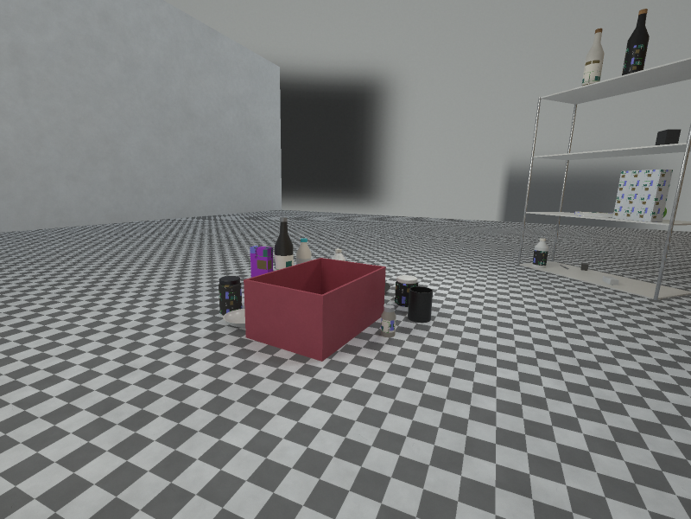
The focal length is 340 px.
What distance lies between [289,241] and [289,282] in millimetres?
324

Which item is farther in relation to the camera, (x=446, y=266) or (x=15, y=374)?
(x=446, y=266)

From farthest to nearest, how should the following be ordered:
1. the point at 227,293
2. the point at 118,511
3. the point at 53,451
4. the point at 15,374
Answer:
the point at 227,293, the point at 15,374, the point at 53,451, the point at 118,511

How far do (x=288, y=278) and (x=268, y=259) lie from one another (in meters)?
0.323

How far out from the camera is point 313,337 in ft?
2.796

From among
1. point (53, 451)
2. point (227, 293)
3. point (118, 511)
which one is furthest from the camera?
point (227, 293)

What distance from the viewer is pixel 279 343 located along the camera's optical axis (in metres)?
0.913

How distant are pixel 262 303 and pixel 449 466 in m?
0.583

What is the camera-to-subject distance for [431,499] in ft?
1.566

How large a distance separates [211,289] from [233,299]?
1.174 ft

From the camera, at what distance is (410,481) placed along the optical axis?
0.506 m

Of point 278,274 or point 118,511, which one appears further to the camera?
point 278,274

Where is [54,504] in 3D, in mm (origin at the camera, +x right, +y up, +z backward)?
(-387, -326, -457)

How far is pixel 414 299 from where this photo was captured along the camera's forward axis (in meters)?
1.110

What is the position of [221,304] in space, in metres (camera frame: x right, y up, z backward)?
(-0.407, -0.149, -1.124)

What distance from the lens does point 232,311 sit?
3.623 feet

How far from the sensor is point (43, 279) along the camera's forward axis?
1504mm

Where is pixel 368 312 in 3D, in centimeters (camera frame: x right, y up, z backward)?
(7.1, -16.4, -106.0)

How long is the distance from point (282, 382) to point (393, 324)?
1.230ft

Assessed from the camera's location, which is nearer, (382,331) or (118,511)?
(118,511)

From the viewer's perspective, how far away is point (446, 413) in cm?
66.4

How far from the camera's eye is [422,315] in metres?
1.109

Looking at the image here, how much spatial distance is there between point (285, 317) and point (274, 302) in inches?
1.95
